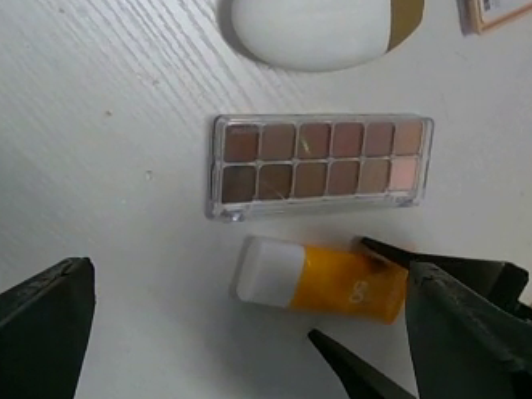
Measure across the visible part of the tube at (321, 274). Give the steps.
Real span ≈ 3.6 cm
Endpoints: (316, 312), (325, 249)
Apparent span = √((325 - 316)² + (312 - 249)²) = 64 px
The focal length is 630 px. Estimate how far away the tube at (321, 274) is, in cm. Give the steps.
Distance = focal length × real span / apparent span = 630 × 3.6 / 64 = 35.4 cm
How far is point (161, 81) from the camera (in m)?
0.287
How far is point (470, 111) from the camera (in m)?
0.378
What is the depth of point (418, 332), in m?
0.134
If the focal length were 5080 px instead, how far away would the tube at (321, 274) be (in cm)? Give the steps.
Distance = focal length × real span / apparent span = 5080 × 3.6 / 64 = 285.8 cm
